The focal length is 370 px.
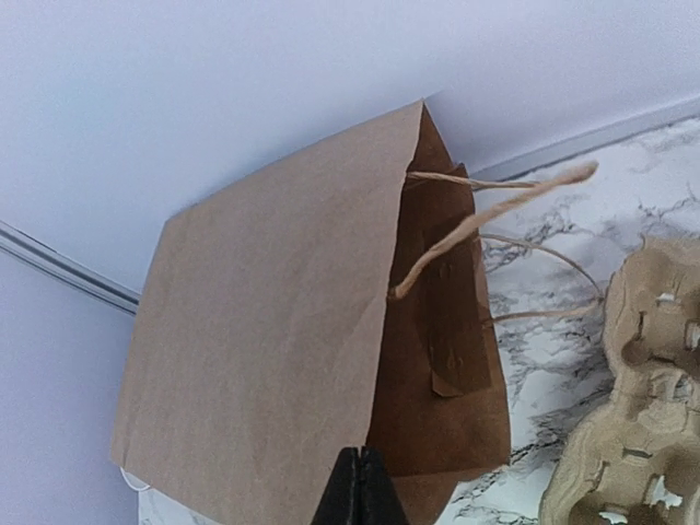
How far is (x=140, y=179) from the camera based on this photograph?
331 millimetres

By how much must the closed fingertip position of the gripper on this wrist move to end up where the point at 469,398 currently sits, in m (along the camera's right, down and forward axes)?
(0.074, 0.033, 0.135)

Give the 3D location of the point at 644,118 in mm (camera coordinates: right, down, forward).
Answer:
(279, -146, 262)

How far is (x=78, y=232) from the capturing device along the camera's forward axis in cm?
39.3

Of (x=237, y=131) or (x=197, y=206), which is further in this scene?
(x=197, y=206)

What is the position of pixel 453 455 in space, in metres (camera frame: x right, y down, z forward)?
(0.061, 0.118, 0.210)

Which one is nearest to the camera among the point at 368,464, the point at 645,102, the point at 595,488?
the point at 368,464

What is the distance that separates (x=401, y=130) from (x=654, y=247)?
189mm

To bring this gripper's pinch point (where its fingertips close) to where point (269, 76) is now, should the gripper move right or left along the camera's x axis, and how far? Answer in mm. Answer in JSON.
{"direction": "left", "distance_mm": 68}

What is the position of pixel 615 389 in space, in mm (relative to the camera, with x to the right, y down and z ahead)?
(150, 70, 170)

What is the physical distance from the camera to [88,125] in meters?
0.264

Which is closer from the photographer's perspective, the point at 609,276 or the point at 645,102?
the point at 609,276

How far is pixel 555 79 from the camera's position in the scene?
0.253m

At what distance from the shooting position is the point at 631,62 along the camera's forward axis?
0.744ft

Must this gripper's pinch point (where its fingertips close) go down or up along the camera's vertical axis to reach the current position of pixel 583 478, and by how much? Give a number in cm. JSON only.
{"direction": "down", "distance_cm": 6.7}

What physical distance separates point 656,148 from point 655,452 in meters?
0.254

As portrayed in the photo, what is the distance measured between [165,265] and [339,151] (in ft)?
0.721

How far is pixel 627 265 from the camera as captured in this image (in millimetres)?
196

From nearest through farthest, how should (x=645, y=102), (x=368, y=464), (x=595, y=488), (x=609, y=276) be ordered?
(x=368, y=464) < (x=595, y=488) < (x=609, y=276) < (x=645, y=102)

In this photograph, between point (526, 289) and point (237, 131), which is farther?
point (237, 131)

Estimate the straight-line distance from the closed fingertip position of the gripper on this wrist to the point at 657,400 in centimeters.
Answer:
17.8

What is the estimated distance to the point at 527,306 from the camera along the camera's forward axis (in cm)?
26.1

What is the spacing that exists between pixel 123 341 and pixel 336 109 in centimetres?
50.2

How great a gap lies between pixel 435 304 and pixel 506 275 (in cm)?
6.7

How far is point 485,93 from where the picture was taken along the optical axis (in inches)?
10.69

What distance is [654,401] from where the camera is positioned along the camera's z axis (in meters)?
0.151

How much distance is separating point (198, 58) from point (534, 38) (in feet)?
0.843
